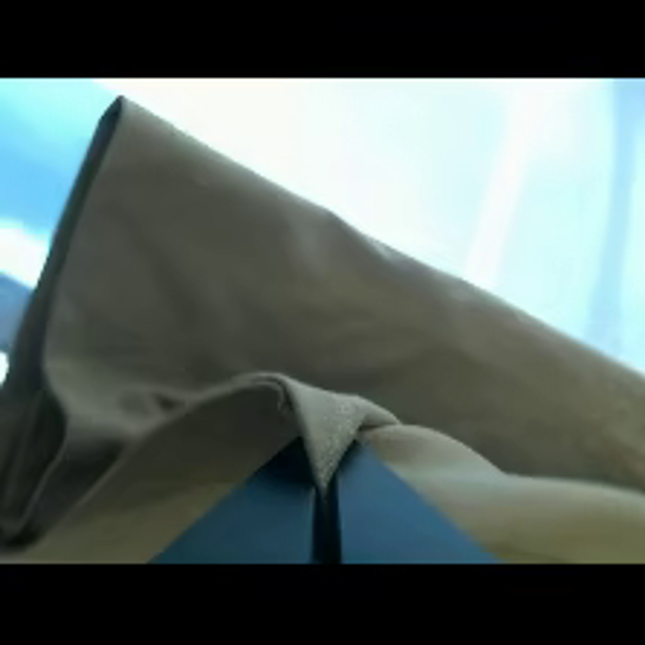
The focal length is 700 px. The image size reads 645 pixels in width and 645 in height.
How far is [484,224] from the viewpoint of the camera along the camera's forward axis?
405mm

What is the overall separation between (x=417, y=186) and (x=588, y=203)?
0.159m

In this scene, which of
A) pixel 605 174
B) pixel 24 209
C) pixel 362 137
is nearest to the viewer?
pixel 24 209

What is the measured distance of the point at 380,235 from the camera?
35.3 cm

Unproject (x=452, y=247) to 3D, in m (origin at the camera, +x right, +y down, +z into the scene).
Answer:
(0.072, -0.041, 0.386)

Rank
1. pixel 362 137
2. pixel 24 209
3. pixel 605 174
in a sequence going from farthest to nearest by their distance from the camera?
pixel 605 174
pixel 362 137
pixel 24 209

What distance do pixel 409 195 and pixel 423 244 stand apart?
2.7 cm

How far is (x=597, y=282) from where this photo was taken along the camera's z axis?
1.539ft

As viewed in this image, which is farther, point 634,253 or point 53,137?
point 634,253

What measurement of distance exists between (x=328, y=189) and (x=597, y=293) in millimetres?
227

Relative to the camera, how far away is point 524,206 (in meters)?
0.429

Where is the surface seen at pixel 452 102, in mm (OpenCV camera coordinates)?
(73, -124, 396)

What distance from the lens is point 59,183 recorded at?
258mm

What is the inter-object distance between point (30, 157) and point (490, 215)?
25.7cm

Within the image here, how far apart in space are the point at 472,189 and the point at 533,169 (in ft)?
0.205

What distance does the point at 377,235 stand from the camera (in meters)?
0.353

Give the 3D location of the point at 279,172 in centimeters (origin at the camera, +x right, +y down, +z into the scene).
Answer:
(-2.0, -6.9, 32.1)

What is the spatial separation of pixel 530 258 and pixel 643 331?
0.129m

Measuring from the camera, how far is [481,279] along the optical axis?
399 mm

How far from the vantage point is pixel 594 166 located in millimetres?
480

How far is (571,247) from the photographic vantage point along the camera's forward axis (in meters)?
0.453

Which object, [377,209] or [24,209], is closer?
[24,209]
